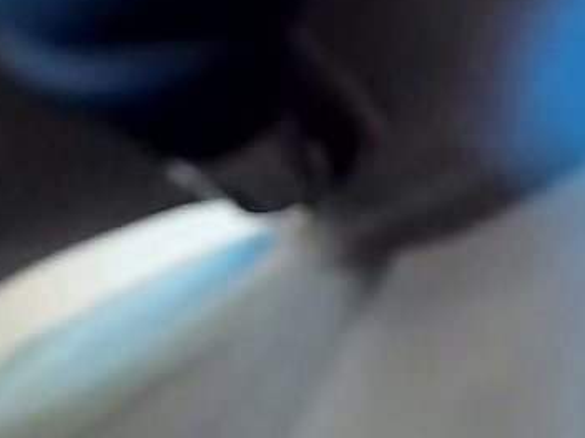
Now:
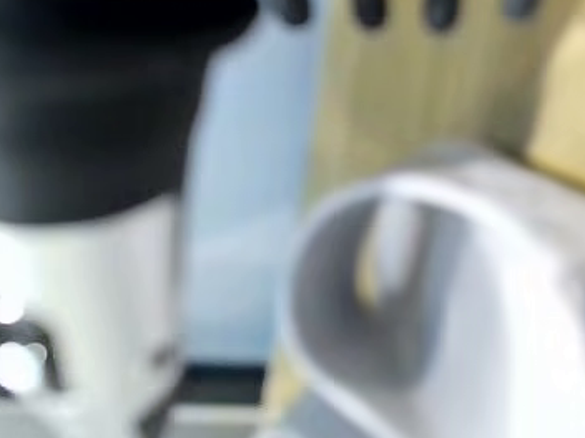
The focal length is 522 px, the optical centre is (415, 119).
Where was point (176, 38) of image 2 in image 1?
on the gripper
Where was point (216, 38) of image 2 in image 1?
on the gripper
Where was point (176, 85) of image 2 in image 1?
on the gripper
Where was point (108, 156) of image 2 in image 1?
on the gripper
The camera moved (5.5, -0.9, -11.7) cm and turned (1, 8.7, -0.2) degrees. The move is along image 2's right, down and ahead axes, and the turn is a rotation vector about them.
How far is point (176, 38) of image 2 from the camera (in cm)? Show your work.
Match in image 1: it moves with the camera, so can't triangulate
Estimated depth ≈ 7.2 cm
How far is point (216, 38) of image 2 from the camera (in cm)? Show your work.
Match in image 1: it moves with the camera, so can't triangulate
Estimated depth ≈ 7.6 cm
